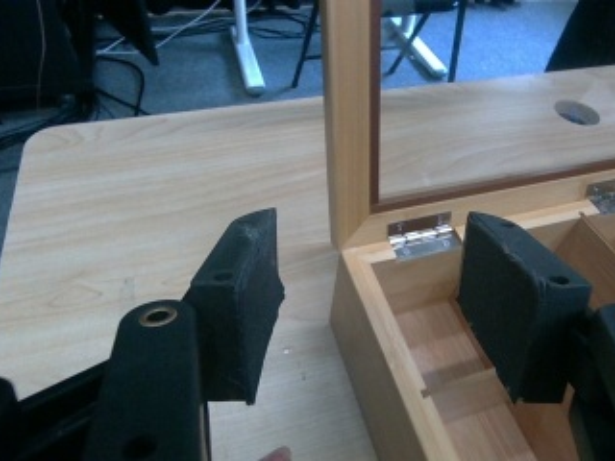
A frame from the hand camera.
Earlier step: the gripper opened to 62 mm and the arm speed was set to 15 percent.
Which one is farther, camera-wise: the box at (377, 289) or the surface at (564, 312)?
the box at (377, 289)

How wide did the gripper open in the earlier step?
The gripper opened to 62 mm.

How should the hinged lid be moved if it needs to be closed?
Slowly and gently, without slamming

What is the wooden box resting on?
A light wooden table

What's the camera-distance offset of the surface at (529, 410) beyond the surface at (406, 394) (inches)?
1.7 inches

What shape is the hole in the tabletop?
The hole in the tabletop is round.

